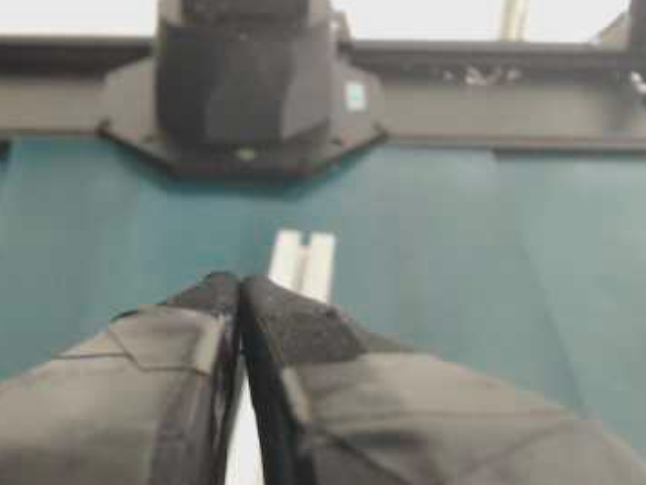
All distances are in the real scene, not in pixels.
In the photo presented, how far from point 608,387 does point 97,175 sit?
1.060ft

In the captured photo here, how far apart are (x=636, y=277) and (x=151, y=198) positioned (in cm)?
28.9

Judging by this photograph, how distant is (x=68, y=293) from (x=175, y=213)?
95 mm

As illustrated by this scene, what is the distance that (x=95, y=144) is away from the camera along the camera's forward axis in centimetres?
74.2

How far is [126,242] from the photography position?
2.108 feet

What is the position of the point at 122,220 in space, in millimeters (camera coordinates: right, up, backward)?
(-115, 13, -660)

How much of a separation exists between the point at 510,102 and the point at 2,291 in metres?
0.398

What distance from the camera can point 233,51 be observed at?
68.1cm

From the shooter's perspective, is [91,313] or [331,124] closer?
[91,313]

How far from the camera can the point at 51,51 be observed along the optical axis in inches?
32.12

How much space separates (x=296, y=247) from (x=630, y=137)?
0.276 meters

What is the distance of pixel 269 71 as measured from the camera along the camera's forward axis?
0.692 meters

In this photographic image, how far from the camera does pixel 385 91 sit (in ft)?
2.743

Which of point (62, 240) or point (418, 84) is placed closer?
point (62, 240)

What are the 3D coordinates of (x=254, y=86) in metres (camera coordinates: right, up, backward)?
(-0.041, 0.094, -0.695)

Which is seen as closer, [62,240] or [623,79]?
[62,240]

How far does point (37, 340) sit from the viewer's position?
0.569m

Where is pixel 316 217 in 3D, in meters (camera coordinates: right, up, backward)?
(-0.004, 0.015, -0.680)

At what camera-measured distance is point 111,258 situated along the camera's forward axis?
0.630 metres

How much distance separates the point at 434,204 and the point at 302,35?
129mm

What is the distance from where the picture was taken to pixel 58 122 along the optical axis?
0.737 m
